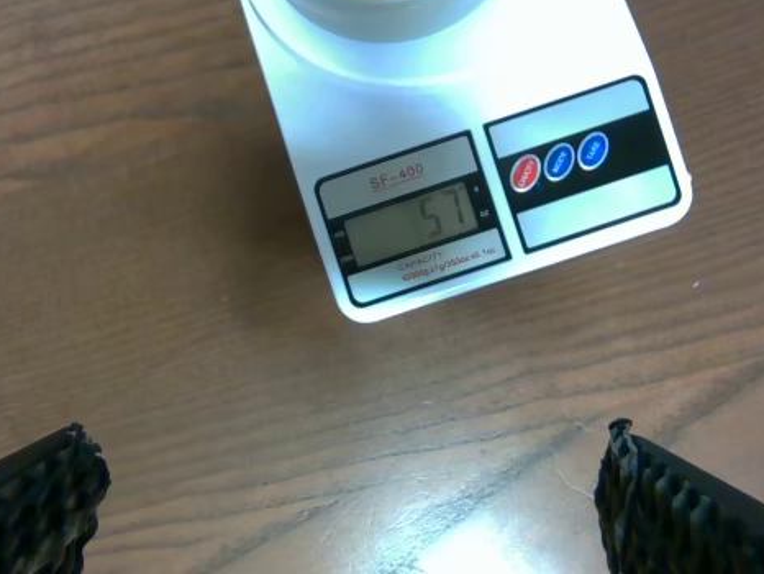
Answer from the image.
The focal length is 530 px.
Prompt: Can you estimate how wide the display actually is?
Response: Approximately 1.9 cm.

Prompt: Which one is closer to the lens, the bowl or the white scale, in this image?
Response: The bowl.

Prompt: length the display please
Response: Approximately 5.1 cm.

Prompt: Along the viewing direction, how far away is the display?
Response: Approximately 21.7 cm.

